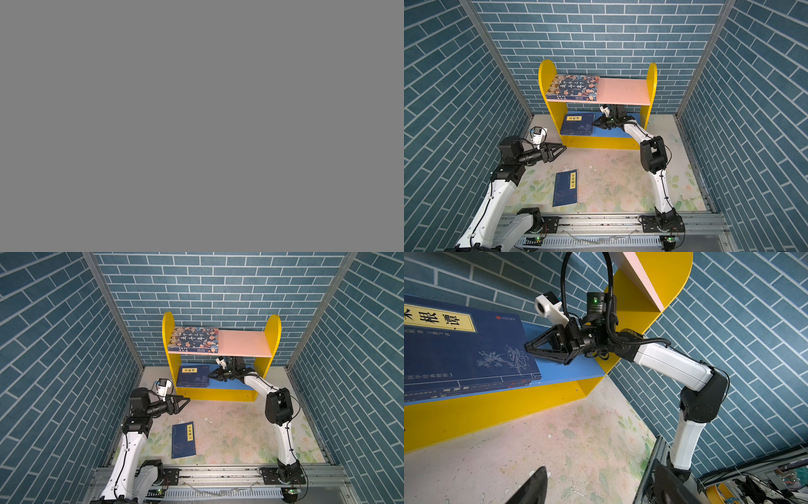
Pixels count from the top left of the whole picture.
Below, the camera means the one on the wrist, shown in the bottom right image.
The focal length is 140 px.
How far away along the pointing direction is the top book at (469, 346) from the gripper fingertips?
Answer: about 162 mm
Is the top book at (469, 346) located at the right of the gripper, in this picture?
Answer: no
